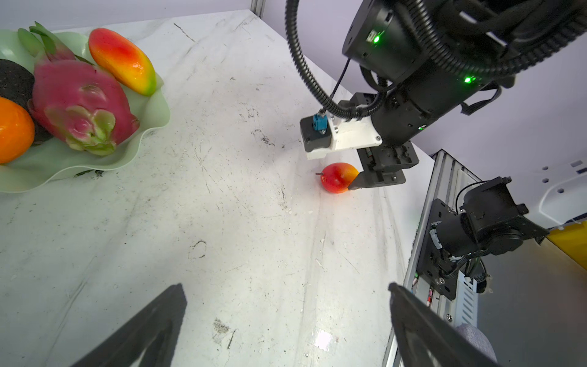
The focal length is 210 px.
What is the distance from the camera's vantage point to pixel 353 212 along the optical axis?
14.78 inches

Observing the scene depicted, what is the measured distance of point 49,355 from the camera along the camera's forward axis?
178 mm

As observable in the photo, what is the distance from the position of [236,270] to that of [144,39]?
18.35 inches

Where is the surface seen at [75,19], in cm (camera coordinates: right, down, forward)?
(-40.7, -28.7, 39.2)

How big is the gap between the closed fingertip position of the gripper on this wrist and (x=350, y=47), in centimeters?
18.6

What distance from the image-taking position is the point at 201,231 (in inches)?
10.68

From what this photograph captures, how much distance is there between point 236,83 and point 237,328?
1.369 ft

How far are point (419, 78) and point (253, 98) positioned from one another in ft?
1.07

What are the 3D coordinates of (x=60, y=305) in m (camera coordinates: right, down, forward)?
(-0.217, 0.110, 0.195)

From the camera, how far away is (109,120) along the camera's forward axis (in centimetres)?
23.2

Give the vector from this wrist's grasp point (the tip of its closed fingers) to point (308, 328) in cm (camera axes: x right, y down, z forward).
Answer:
(2.4, 12.1, 16.1)

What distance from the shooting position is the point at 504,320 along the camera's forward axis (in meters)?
0.36

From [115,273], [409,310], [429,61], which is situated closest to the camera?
[409,310]

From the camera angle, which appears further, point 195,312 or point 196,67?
point 196,67

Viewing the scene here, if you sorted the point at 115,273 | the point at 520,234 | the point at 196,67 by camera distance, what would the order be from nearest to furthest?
the point at 115,273, the point at 520,234, the point at 196,67

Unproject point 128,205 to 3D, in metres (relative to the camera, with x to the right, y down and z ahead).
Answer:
(-0.200, 0.029, 0.257)

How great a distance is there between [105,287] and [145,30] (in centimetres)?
47.3

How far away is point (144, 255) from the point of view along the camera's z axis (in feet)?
0.78

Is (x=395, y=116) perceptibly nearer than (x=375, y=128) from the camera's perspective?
Yes

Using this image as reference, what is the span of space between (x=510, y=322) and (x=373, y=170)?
0.39m

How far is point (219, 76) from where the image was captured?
43.9cm

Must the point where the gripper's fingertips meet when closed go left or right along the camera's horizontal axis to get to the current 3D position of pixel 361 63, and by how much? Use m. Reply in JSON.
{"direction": "right", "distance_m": 0.067}

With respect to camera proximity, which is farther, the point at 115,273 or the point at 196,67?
the point at 196,67

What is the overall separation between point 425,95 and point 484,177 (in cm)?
58.7

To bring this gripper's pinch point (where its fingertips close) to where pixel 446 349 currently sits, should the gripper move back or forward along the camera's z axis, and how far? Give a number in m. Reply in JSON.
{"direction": "back", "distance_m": 0.031}

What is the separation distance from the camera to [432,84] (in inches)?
7.30

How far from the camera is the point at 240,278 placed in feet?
0.85
